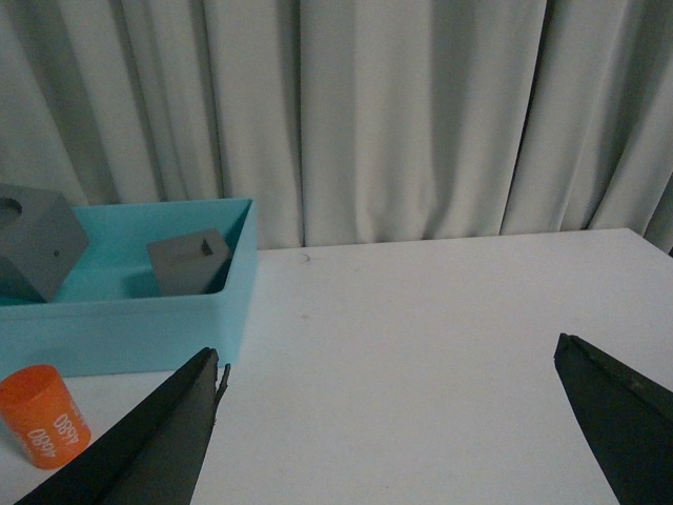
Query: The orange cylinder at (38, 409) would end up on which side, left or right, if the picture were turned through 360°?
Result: Left.
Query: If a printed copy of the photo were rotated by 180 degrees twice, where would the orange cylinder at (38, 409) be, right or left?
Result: Left.
